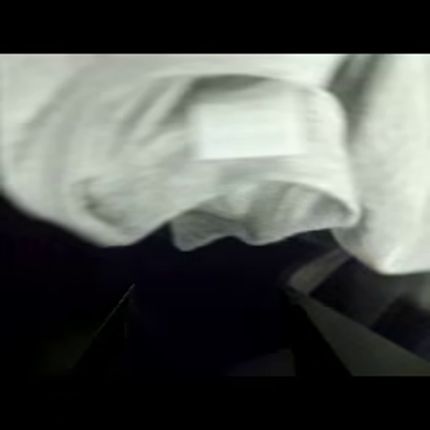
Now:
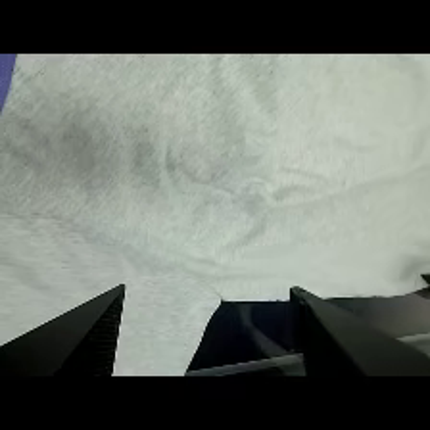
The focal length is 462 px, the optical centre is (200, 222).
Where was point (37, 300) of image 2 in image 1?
out of view
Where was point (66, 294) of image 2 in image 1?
out of view
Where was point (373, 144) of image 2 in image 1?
out of view
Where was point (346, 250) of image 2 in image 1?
out of view
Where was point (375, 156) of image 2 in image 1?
out of view
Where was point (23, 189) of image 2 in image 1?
out of view
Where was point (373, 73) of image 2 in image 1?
out of view
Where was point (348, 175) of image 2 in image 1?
out of view
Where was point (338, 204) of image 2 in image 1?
out of view
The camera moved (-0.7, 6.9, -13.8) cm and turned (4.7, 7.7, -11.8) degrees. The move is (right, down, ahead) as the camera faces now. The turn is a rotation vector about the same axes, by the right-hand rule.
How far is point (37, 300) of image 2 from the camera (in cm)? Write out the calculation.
In image 1: out of view, so can't triangulate
Estimated depth ≈ 33.9 cm
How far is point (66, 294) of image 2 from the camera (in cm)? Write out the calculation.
In image 1: out of view, so can't triangulate
Estimated depth ≈ 35.1 cm
